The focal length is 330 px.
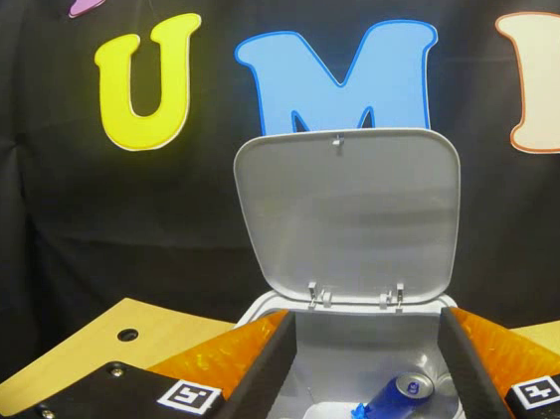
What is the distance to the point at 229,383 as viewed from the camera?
0.092 metres

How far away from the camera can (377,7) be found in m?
0.399

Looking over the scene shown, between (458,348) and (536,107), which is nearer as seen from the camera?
(458,348)

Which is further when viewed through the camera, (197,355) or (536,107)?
(536,107)

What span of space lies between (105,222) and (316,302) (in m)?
0.632

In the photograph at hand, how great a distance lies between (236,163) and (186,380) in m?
0.205

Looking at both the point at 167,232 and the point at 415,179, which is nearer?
the point at 415,179

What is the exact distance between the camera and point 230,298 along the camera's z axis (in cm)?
69.7

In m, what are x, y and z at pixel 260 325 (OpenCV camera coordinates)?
(-0.013, 0.062, 0.143)

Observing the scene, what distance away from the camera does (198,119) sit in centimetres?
56.0

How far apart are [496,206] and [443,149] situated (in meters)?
0.346

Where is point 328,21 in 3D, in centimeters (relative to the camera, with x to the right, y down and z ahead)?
(5.8, -34.5, 43.1)

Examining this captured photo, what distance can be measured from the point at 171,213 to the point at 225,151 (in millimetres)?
204

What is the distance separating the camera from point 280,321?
0.490ft

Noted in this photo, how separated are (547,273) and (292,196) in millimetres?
559

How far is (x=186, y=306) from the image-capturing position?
0.754 metres

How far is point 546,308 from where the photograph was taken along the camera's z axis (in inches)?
18.58

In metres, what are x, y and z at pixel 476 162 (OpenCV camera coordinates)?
(0.316, -0.085, 0.439)

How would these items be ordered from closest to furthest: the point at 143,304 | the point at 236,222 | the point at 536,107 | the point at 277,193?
the point at 277,193, the point at 536,107, the point at 236,222, the point at 143,304

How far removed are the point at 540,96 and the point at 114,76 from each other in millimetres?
829

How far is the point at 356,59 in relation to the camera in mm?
440

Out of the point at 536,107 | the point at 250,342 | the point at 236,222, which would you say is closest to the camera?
the point at 250,342

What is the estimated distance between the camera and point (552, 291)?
45.7cm
